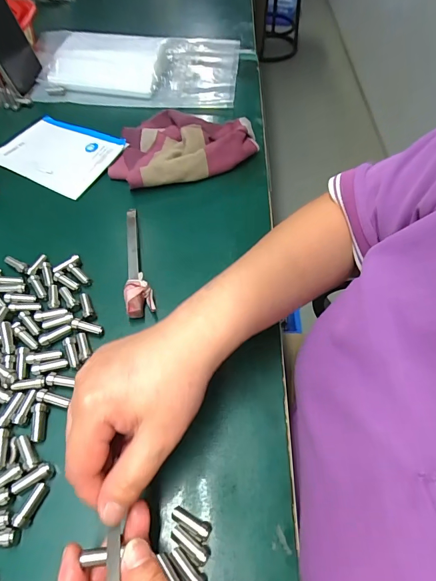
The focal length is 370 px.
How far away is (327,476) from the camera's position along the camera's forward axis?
227mm

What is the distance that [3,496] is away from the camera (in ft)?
0.818

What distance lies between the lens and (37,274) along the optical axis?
355mm

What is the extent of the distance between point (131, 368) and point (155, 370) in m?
0.014

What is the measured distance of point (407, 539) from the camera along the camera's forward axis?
17.6cm

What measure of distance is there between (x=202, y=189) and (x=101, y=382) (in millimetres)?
280

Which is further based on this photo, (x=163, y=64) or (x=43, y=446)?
(x=163, y=64)

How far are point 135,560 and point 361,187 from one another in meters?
0.290

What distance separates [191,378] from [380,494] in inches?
4.59

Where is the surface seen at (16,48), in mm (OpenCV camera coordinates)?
(-291, -349, 537)

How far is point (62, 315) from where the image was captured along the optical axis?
1.080 feet

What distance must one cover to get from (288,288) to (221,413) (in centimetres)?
10.9

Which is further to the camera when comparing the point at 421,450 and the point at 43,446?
the point at 43,446

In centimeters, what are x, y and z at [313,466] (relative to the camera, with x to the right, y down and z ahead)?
(6.2, 11.4, 24.0)

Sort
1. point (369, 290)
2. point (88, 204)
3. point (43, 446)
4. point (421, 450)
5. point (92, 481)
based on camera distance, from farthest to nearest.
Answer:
1. point (88, 204)
2. point (43, 446)
3. point (369, 290)
4. point (92, 481)
5. point (421, 450)

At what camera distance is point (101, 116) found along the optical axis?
1.817 feet

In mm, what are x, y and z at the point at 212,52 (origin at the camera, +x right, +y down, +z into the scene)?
(-9, -387, 607)

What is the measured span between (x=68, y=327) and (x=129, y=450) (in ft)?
0.488

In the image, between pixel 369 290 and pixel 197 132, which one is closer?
pixel 369 290

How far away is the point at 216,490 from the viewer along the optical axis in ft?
0.842

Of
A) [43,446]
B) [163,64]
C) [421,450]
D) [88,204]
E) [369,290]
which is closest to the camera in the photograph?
[421,450]

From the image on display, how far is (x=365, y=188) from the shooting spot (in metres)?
0.288

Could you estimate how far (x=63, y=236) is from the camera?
43.7 cm
